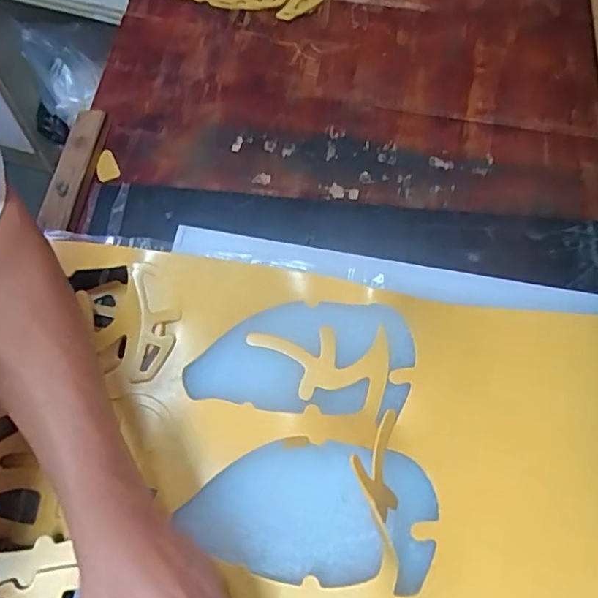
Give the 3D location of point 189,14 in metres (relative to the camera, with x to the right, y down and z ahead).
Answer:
(-0.145, -0.377, 0.711)

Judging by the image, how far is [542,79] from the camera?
0.693m

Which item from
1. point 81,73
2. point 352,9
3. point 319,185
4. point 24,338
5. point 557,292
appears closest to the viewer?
point 24,338

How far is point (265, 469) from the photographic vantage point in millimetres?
492

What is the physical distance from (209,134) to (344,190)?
0.566 feet

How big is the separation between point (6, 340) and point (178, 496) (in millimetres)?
207

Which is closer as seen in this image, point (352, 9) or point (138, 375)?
point (138, 375)

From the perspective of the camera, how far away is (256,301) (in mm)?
549

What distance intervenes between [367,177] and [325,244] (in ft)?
0.396

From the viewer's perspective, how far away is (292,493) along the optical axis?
488 mm

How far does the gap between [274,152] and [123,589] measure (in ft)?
1.516

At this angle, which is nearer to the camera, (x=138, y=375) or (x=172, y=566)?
(x=172, y=566)

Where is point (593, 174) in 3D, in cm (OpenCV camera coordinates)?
(34.6, -14.8, 65.1)

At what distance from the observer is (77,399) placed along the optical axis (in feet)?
1.215

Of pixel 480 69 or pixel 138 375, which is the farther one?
pixel 480 69

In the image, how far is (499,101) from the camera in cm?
68.0

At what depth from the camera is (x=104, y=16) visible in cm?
88.8

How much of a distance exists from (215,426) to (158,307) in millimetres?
128

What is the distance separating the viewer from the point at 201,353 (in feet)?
1.730

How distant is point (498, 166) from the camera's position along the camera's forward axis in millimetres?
648

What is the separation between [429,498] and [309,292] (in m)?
0.209

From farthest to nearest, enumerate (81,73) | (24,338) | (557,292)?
(81,73), (557,292), (24,338)

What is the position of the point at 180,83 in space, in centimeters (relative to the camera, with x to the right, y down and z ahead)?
(-15.0, -27.1, 67.9)
